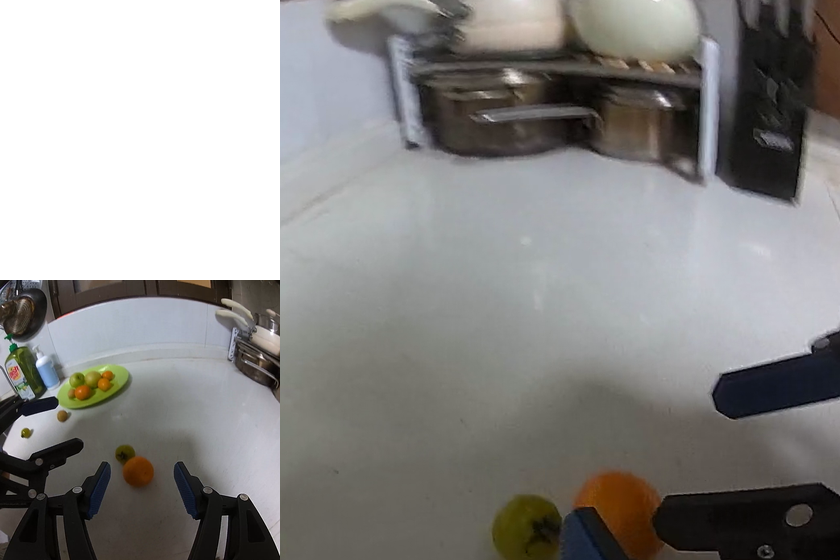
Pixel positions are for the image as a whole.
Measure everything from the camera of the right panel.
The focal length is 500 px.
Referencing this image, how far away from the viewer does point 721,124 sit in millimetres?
575

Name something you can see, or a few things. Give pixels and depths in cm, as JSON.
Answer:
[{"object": "knife block", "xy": [771, 111], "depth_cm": 51.5}]

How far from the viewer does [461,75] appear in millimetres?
572

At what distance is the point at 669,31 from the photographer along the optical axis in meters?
0.503

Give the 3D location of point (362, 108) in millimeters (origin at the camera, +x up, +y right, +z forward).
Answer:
(238, -241, 596)

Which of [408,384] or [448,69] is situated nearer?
[408,384]

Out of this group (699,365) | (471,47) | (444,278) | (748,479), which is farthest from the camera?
(471,47)

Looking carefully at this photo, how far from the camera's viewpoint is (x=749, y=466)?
23.4cm

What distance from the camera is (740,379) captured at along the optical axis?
0.177 meters

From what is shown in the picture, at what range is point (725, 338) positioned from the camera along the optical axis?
32.5cm

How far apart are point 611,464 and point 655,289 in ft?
0.555

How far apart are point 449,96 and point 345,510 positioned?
0.517m

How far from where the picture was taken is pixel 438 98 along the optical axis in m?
0.599

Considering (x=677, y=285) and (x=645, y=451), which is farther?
(x=677, y=285)

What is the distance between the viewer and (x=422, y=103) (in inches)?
24.90

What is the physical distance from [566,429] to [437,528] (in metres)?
0.086

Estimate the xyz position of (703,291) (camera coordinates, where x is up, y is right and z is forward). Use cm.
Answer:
(-0.5, 11.1, 37.2)

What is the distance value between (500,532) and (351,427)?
11.6 cm
